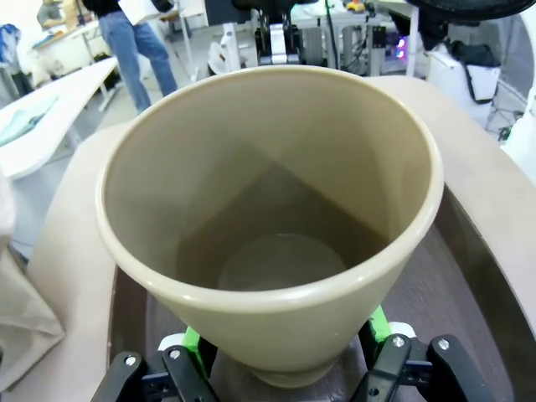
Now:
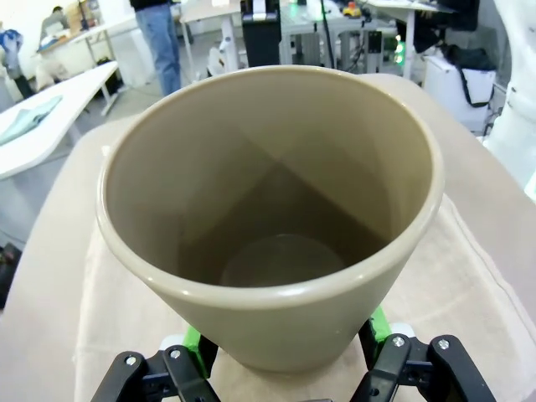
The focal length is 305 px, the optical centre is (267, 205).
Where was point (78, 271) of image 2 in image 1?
[87, 304]
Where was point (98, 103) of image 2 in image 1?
[95, 99]
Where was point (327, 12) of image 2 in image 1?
[330, 6]
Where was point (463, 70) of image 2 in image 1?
[468, 67]
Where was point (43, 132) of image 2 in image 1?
[40, 135]
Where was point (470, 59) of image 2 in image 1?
[475, 56]
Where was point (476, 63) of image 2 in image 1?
[481, 59]
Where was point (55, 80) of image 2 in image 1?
[52, 76]
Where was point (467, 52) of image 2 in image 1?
[471, 48]
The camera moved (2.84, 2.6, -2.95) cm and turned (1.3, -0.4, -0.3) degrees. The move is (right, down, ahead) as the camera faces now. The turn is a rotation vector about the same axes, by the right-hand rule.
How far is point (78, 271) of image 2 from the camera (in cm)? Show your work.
Same point in image 1: (87, 304)
Lens distortion: too large to triangulate
Depth ≈ 25.5 cm
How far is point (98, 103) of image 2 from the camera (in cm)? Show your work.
Same point in image 1: (95, 99)
Lens distortion: too large to triangulate
Depth ≈ 304.6 cm
